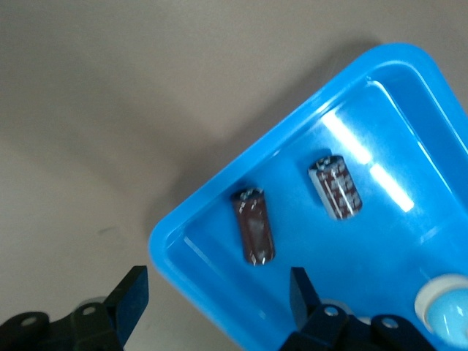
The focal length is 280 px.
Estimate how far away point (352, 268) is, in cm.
26.9
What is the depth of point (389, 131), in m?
0.229
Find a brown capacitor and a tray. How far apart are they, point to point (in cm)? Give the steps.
Brown capacitor: pixel (249, 204), depth ≈ 22.3 cm
Tray: pixel (389, 115), depth ≈ 22.6 cm
Offset in the image plane ≈ 13.3 cm
Depth offset = 22.6 − 22.3 = 0.3 cm
Straight-line distance = √(offset in the image plane² + depth offset²) = √(13.3² + 0.3²) = 13.3 cm
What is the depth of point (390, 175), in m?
0.241
